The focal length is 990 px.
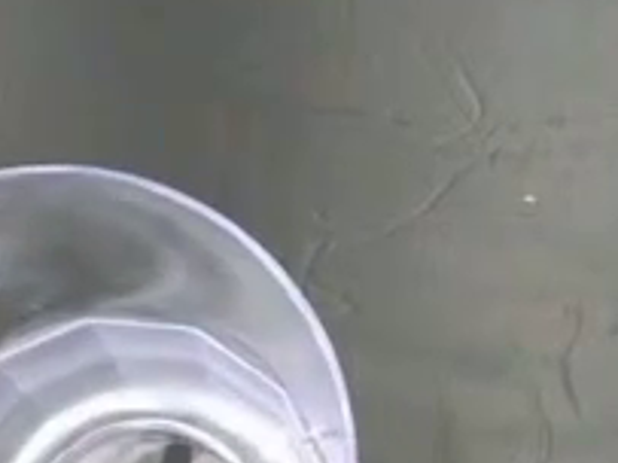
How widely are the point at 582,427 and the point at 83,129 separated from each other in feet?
0.382

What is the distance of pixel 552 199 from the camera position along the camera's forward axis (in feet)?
0.650

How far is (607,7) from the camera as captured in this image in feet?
0.703

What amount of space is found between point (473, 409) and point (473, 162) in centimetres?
5.0

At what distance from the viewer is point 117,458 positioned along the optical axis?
0.162 meters

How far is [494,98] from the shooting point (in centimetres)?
20.7

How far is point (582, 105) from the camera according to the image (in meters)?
0.206

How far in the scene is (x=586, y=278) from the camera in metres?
0.191

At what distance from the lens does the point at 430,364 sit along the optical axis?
0.610ft

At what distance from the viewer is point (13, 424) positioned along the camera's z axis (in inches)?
6.01

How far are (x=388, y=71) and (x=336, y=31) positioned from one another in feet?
0.048

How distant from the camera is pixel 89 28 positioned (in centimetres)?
22.2

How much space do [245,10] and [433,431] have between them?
0.099 metres

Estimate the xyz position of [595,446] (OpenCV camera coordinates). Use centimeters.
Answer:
(5.0, 3.8, 17.8)

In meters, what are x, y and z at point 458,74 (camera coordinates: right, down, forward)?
(0.029, -0.031, 0.210)

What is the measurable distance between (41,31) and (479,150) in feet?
0.326

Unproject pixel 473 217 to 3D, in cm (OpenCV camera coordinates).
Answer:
(3.1, -0.2, 19.7)
